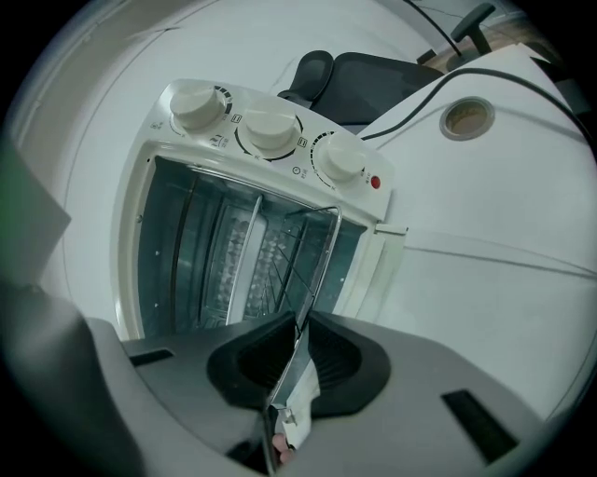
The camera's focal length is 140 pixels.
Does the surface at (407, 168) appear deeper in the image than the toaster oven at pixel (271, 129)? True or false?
True

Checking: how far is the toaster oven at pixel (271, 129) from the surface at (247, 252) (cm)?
Around 11.6 cm, point to point.

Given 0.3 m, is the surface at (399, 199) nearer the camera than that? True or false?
True

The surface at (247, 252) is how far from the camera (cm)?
Close to 14.5 cm.

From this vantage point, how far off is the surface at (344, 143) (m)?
Somewhere near 0.092 m.

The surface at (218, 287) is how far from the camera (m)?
The camera is 0.335 m from the surface at (218, 287).

